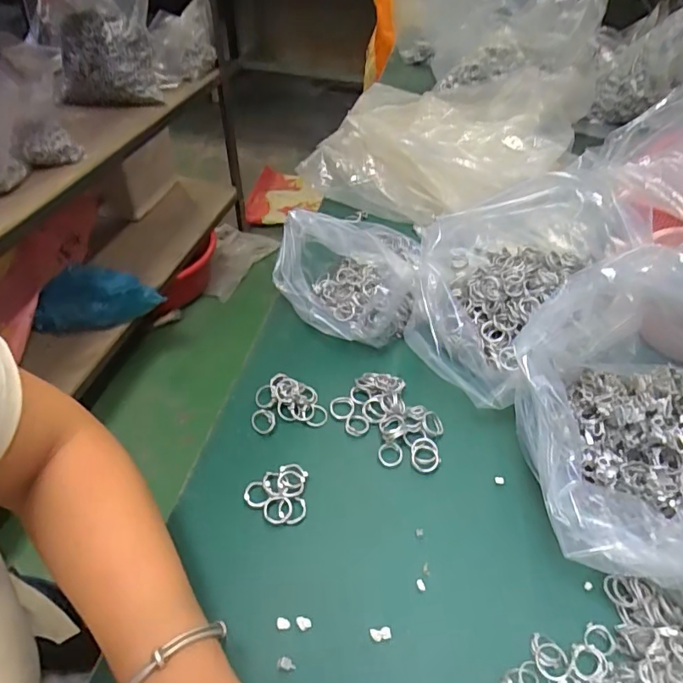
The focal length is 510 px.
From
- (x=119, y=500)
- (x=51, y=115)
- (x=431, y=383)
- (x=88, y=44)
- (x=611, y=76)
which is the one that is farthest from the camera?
(x=88, y=44)

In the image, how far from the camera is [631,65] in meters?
0.846

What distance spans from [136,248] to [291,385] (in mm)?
1463

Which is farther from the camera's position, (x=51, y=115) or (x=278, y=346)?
(x=51, y=115)

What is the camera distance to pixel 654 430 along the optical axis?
0.354 meters

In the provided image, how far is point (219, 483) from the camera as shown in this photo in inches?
15.37

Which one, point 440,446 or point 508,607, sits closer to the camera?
point 508,607

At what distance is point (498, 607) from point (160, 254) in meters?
1.624

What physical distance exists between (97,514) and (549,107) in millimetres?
831

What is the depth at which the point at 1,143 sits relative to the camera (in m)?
0.866

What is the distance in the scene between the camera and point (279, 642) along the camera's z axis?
0.316 m

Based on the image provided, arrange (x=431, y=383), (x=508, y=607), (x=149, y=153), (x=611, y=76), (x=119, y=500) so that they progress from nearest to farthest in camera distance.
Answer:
(x=119, y=500), (x=508, y=607), (x=431, y=383), (x=611, y=76), (x=149, y=153)

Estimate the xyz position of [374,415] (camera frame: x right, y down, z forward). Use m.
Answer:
(0.028, 0.065, 0.443)

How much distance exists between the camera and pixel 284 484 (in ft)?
1.267

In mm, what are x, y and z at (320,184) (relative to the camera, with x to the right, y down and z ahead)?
(-28, -210, 677)

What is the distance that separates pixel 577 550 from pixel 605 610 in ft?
0.197

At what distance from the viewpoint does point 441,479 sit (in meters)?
0.406

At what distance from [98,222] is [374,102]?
0.918 m

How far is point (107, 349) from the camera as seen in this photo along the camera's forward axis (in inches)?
48.36

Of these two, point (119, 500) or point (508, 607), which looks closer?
point (119, 500)

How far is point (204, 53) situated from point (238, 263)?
0.642 m

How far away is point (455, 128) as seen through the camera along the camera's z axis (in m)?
0.802

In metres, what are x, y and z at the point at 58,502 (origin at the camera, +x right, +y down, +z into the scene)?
(-0.164, 0.093, 0.294)
